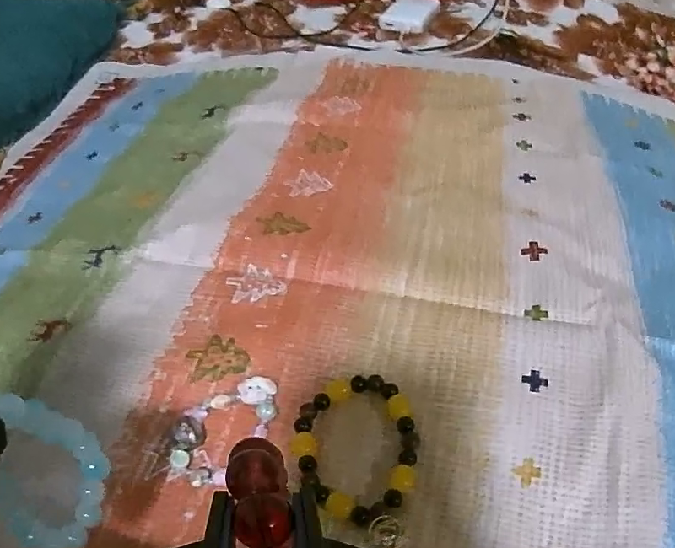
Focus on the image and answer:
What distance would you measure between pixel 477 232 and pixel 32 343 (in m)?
0.345

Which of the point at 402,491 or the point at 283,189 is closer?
the point at 402,491

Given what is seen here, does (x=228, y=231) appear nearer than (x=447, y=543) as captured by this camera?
No

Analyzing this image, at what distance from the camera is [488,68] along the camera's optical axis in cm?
62.5

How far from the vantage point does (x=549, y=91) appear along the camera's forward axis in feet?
1.907

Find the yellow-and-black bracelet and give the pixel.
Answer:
(361, 448)

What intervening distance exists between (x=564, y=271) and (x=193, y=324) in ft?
0.863

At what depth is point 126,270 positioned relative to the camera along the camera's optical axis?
38.3cm

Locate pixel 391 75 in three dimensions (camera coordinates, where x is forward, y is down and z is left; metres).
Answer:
(0.609, -0.248, -0.070)

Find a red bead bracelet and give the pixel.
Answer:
[261, 518]

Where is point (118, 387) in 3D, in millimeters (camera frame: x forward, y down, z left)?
(300, 68, 137)

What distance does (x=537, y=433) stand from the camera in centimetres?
26.2

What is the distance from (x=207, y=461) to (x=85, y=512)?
7.6 centimetres

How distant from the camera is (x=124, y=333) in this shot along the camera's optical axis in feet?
1.094

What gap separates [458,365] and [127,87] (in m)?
0.636

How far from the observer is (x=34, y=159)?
0.569 metres

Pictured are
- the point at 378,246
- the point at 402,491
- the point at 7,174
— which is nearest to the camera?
the point at 402,491

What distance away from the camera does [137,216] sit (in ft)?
1.434

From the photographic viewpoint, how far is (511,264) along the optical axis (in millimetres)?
362
